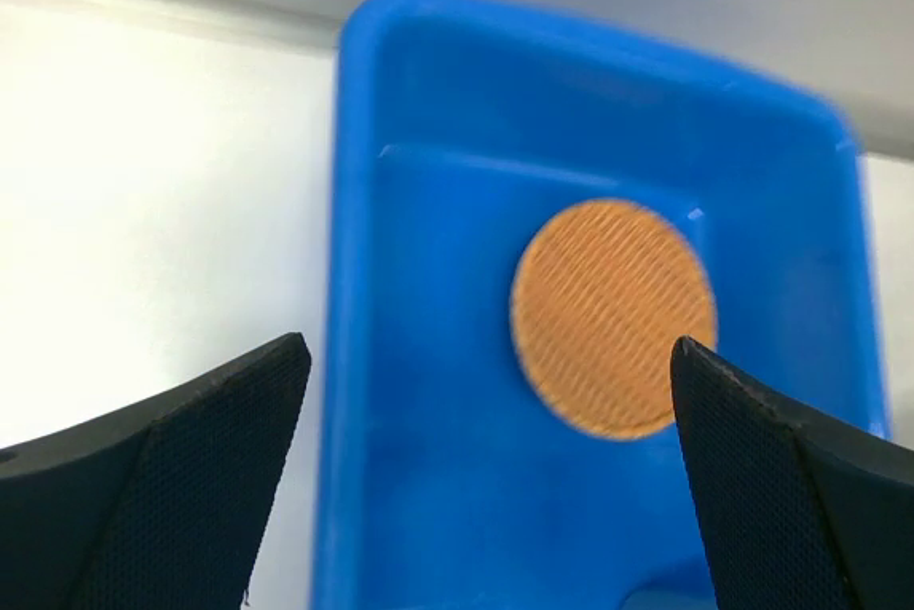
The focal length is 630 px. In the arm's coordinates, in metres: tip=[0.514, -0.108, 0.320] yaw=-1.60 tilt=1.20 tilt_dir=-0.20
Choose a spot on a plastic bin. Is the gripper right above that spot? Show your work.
Plastic bin: at (484, 526)
Going straight down, the gripper lands at: (357, 396)
Gap right in the image ≈ 0.120 m
Gap up in the image ≈ -0.073 m
Image right, in the arm's axes = (cos(yaw), sin(yaw)) = (cos(-1.60), sin(-1.60)) = (-0.029, -1.000)
Image up, in the arm's axes = (-sin(yaw), cos(yaw)) = (1.000, -0.029)
Move = gap right * image right + gap up * image up = 0.120 * (-0.029, -1.000) + (-0.073) * (1.000, -0.029) = (-0.076, -0.118) m
Goal = tip + move = (0.514, -0.108) + (-0.076, -0.118) = (0.438, -0.226) m
Length of the move = sqrt((-0.076)^2 + (-0.118)^2) = 0.140 m
Lined up (within 0.02 m)? 0.140 >= 0.02, so no
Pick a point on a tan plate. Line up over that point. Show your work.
Tan plate: at (611, 285)
Going straight down, the gripper lands at: (357, 396)
Gap right in the image ≈ 0.201 m
Gap up in the image ≈ 0.100 m
Image right, in the arm's axes = (cos(yaw), sin(yaw)) = (cos(-1.60), sin(-1.60)) = (-0.029, -1.000)
Image up, in the arm's axes = (-sin(yaw), cos(yaw)) = (1.000, -0.029)
Move = gap right * image right + gap up * image up = 0.201 * (-0.029, -1.000) + 0.100 * (1.000, -0.029) = (0.094, -0.204) m
Goal = tip + move = (0.514, -0.108) + (0.094, -0.204) = (0.608, -0.312) m
Length of the move = sqrt(0.094^2 + (-0.204)^2) = 0.225 m
Lined up to begin with (within 0.02 m)? 0.225 >= 0.02, so no
